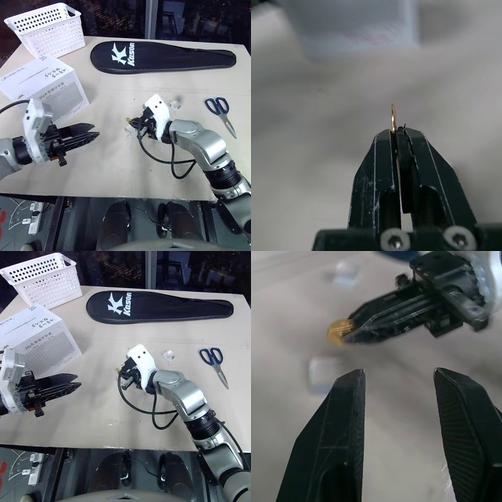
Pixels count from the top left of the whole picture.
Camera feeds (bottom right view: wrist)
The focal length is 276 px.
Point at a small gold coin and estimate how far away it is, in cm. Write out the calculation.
Position in the image: (336, 331)
Edges: (331, 342), (347, 318)
Apparent size = sqrt((347 - 331)^2 + (342 - 318)^2) = 29 px
Physical size: about 2.2 cm
Depth = focal length * physical size / apparent size = 276 * 2.2 / 29 = 20.9 cm
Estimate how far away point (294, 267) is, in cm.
36.8
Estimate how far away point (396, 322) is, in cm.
19.7
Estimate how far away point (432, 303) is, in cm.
20.3
